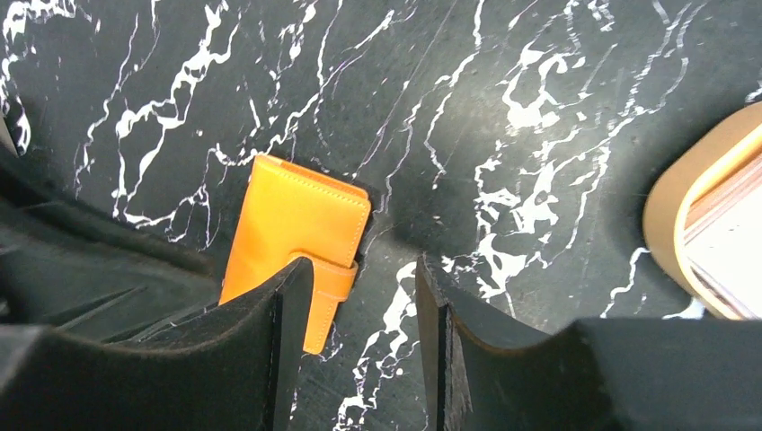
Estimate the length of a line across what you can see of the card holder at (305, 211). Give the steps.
Actual size ≈ 7.7 cm
Edge pixels: (234, 239), (356, 272)
Size in pixels = √((356 - 234)² + (272 - 239)²) = 126 px
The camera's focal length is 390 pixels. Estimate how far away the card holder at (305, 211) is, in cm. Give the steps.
Depth = focal length × actual size / size in pixels = 390 × 7.7 / 126 = 23.8 cm
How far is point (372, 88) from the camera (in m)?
0.221
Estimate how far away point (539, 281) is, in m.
0.220
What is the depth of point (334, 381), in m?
0.260
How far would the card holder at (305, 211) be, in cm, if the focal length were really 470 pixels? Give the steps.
Depth = focal length × actual size / size in pixels = 470 × 7.7 / 126 = 28.7 cm
